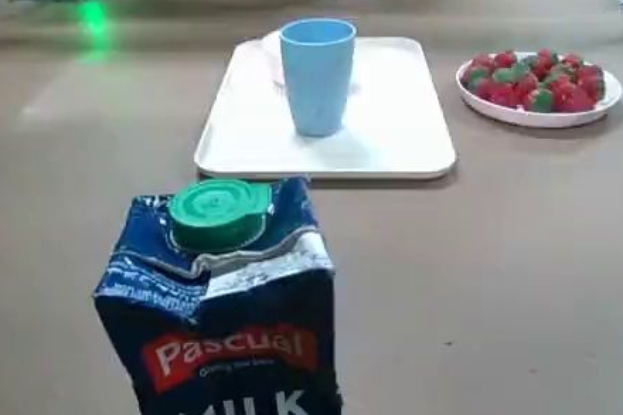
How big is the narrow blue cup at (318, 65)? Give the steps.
Physical size ≈ 12.1 cm
Opposite edges: (318, 19), (318, 136)
Apparent size = 136 - 19 = 117 px
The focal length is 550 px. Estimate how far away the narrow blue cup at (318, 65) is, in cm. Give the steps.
Distance from the camera = focal length · physical size / apparent size = 550 · 12.1 / 117 = 56.9 cm
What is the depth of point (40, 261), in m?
0.474
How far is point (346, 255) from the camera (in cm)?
45.9
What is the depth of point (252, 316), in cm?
15.3
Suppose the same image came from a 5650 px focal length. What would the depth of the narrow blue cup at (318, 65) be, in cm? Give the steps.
Distance from the camera = focal length · physical size / apparent size = 5650 · 12.1 / 117 = 584.3 cm
